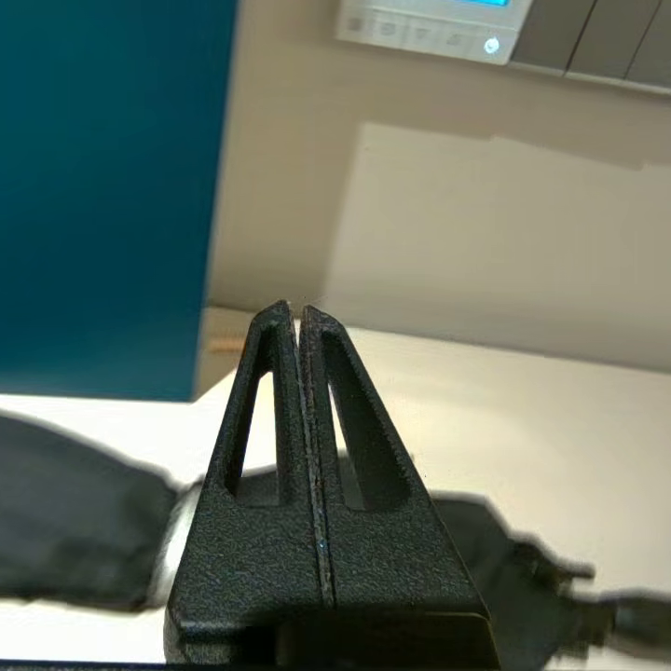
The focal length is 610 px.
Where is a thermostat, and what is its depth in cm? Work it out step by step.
Position in the image: (458, 29)
Endpoints: (336, 32), (519, 32)
Apparent size = 519 - 336 = 183 px
Real size ≈ 8.7 cm
Distance = focal length · real size / apparent size = 610 · 8.7 / 183 = 29.0 cm
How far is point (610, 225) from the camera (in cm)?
37.0
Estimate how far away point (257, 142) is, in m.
0.35
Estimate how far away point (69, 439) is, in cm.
26.2
